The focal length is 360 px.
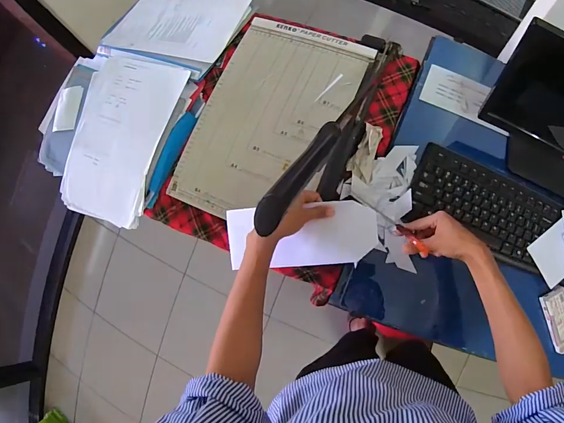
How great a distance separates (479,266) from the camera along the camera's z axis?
0.447 meters

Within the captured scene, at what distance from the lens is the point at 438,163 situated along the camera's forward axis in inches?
23.61

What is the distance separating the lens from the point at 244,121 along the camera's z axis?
66.3 cm

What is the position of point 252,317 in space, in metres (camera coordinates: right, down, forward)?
(-0.041, 0.133, 0.448)

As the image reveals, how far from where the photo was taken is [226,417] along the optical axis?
33.2 cm

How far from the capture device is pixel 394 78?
673mm

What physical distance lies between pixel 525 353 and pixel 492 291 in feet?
0.328

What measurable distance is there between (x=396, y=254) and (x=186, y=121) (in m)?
0.475

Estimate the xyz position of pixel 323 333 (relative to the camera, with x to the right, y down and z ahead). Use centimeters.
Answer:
(15.6, 49.9, 142.5)

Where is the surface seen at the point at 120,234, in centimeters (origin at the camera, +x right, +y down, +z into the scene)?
(-74.9, 10.5, 154.6)

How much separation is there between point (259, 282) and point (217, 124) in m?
0.338

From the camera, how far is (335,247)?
0.572 metres

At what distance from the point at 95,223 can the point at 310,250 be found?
133.7 centimetres

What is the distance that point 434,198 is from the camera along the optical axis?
0.591m

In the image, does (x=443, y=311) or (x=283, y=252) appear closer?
(x=283, y=252)

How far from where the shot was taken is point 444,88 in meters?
0.642

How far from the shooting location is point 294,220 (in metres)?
0.536

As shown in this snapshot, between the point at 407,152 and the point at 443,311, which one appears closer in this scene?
the point at 407,152

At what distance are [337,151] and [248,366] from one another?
14.81 inches

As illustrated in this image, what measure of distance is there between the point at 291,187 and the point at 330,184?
332 mm
